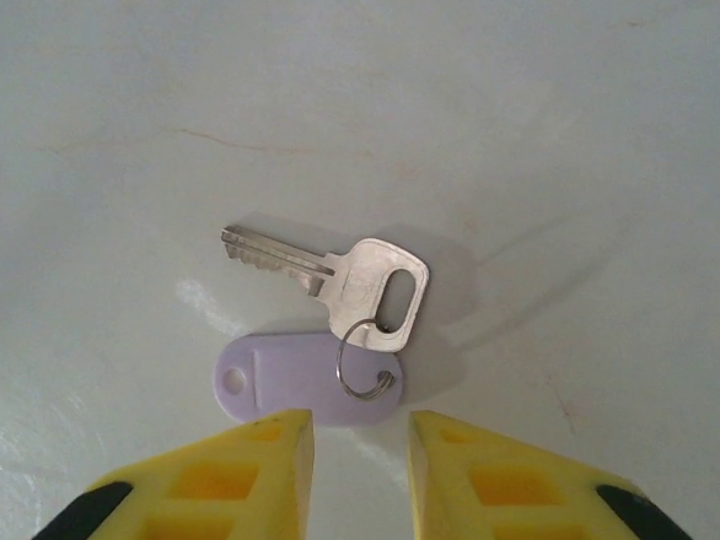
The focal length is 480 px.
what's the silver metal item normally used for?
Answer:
It's a key, normally used to lock or unlock something such as a door or padlock.
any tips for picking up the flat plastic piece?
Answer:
Grip it gently across its narrow sides and lift slowly, since the attached ring and key will come along and may swing.
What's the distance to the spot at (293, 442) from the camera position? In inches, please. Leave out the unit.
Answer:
3.0
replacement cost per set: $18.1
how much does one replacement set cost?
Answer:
One replacement set costs $18.1.
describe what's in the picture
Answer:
A silver key joined by a metal ring to a pale purple plastic tag lies on a light grey surface, with two yellow gripper fingers at the bottom edge.
